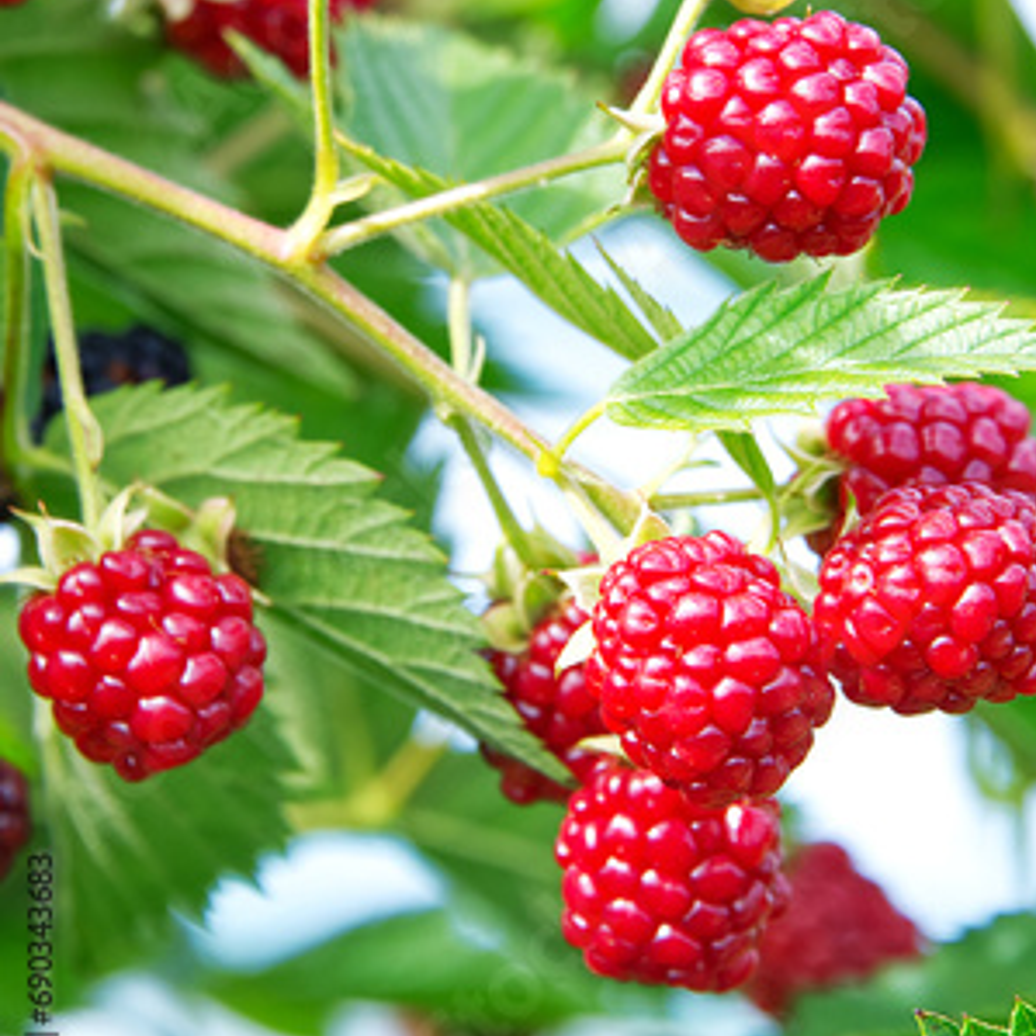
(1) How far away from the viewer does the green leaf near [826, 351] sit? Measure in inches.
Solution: ~10.5 in
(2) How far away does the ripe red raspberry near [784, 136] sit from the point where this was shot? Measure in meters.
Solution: ~0.268 m
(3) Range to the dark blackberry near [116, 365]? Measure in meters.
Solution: ~0.334 m
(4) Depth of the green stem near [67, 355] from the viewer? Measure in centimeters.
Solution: ~28.2 cm
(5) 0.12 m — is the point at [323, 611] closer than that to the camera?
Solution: no
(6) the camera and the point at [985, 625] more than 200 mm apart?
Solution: yes
